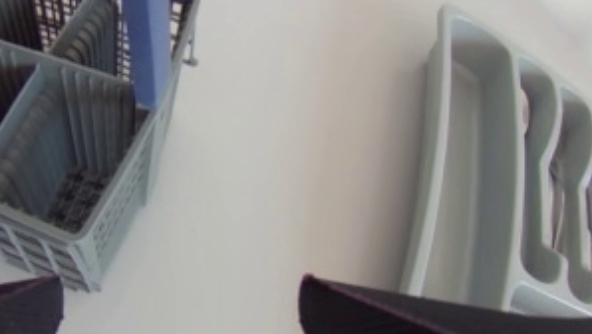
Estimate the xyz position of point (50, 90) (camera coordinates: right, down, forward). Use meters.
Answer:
(-0.118, -0.038, 0.195)

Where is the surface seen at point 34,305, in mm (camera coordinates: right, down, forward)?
(-56, 31, 84)

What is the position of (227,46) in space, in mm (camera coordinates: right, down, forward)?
(-55, -101, 366)

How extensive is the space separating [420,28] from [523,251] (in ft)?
0.82

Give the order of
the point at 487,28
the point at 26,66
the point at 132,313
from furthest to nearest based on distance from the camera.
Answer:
the point at 487,28, the point at 132,313, the point at 26,66

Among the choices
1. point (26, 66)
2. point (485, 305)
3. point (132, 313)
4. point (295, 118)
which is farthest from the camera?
point (295, 118)

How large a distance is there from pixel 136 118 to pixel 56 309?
0.12 metres

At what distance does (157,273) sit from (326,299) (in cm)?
19.3

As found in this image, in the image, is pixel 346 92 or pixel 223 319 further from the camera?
pixel 346 92

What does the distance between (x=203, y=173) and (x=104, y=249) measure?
10.6cm

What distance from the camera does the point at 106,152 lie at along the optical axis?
239 mm

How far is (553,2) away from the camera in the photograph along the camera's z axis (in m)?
0.64

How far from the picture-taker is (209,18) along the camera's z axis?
1.229 ft

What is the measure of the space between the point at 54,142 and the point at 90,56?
5.1cm

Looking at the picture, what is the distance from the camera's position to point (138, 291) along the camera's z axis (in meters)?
0.26

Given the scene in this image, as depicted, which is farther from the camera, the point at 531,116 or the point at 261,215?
the point at 531,116

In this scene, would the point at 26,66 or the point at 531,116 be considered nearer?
the point at 26,66

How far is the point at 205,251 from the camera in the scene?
0.28 metres

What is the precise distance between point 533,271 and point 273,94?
0.27m

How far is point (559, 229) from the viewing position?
39.9cm

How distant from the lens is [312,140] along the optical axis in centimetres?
35.1

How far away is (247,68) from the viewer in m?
0.36

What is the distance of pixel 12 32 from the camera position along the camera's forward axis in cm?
22.5
